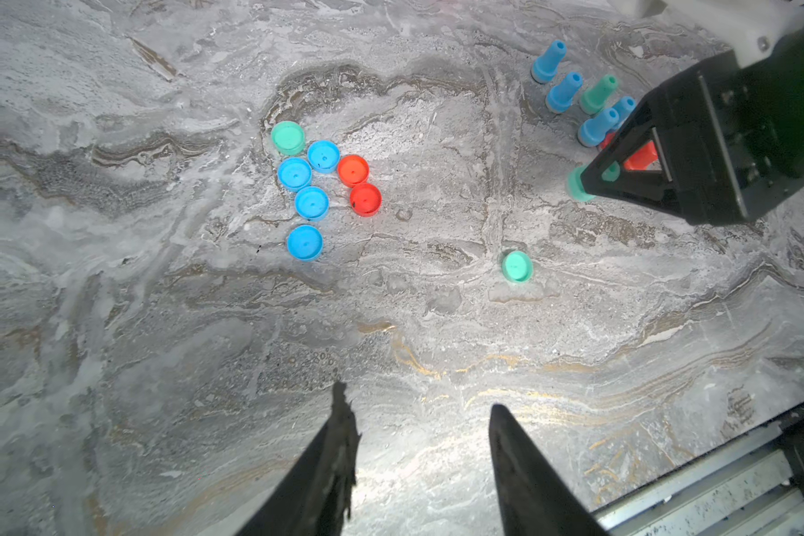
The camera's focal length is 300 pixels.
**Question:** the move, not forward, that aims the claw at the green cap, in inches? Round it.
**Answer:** 4 inches to the left, 2 inches up.

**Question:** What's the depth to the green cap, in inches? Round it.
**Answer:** Around 10 inches.

